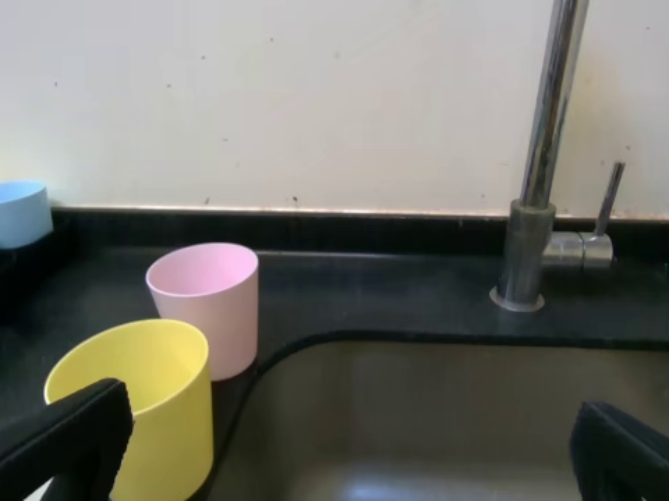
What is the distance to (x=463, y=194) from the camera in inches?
20.50

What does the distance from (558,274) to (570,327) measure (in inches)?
3.90

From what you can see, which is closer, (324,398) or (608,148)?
(324,398)

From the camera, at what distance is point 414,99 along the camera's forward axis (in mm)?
483

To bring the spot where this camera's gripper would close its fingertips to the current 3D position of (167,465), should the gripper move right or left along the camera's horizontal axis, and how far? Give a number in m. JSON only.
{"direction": "left", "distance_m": 0.090}

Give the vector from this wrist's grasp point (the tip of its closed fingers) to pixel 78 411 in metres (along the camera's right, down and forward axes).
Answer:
(-0.049, -0.007, -0.015)

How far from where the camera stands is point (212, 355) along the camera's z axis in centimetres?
33.7

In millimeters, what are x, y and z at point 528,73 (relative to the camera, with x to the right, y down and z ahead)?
(200, -182, 461)

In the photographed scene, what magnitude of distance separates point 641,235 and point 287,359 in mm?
425

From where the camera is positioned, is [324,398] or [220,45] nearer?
[324,398]

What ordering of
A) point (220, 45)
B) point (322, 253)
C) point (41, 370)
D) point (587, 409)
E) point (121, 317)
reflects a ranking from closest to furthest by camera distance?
point (587, 409)
point (41, 370)
point (121, 317)
point (220, 45)
point (322, 253)

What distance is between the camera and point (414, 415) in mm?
394

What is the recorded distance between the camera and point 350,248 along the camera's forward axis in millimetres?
544

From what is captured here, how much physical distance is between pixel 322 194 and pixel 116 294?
245 mm

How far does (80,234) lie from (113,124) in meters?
0.145

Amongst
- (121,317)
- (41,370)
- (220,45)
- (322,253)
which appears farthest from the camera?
(322,253)

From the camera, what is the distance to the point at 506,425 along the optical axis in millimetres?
388

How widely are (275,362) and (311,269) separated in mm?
163

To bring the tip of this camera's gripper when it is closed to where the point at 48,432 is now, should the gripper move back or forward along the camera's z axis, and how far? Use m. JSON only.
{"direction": "back", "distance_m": 0.022}

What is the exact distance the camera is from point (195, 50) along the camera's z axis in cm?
48.2

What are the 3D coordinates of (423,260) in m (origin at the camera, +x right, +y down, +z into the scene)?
(0.104, 0.012, 0.530)

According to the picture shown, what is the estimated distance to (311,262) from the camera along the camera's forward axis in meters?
0.534

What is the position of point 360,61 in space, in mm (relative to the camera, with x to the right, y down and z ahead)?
(27, -195, 472)

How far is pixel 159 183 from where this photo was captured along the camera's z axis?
0.547m

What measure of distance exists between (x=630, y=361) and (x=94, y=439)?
432 millimetres

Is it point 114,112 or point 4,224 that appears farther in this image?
point 114,112

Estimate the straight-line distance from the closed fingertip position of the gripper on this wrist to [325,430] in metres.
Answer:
0.307
